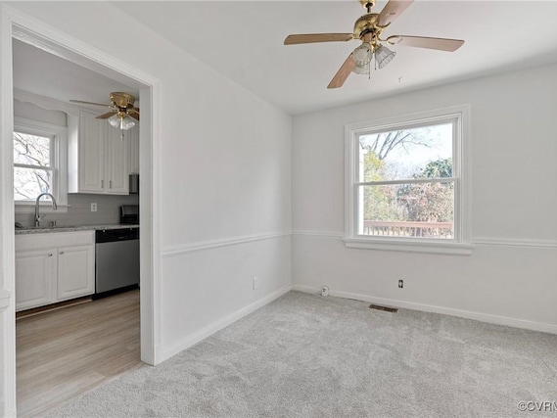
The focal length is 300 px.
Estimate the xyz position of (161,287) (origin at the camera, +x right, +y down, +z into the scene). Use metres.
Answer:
(-0.88, 0.59, 2.21)

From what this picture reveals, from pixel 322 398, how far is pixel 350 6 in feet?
7.99

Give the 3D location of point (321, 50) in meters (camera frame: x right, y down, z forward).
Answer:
(0.35, -1.29, 2.46)

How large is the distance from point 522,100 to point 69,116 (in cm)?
509

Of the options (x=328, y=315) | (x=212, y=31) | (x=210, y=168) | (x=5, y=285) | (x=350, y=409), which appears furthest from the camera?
(x=328, y=315)

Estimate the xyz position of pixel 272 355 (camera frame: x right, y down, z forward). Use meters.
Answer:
(-0.05, 1.14, 2.32)

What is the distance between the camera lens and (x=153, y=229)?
2.14 metres

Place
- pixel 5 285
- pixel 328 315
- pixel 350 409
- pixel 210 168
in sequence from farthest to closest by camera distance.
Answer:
pixel 328 315
pixel 210 168
pixel 350 409
pixel 5 285

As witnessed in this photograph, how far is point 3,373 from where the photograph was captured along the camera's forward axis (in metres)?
1.37

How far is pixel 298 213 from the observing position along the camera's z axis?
13.6 ft

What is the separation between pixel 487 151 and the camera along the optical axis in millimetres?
3040

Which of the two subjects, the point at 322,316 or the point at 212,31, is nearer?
the point at 212,31

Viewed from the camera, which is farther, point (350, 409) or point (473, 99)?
point (473, 99)

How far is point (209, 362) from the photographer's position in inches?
86.4

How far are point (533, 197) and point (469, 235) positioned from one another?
0.61 metres

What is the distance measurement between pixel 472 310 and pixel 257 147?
9.28ft

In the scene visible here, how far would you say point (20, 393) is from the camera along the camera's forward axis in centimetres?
178

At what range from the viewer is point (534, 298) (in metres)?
2.89

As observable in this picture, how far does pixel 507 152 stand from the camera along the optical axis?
9.71ft

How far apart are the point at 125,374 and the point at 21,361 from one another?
2.83 ft

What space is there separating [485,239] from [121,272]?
14.1 ft

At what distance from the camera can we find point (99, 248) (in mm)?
3729

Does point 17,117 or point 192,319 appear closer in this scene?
point 192,319
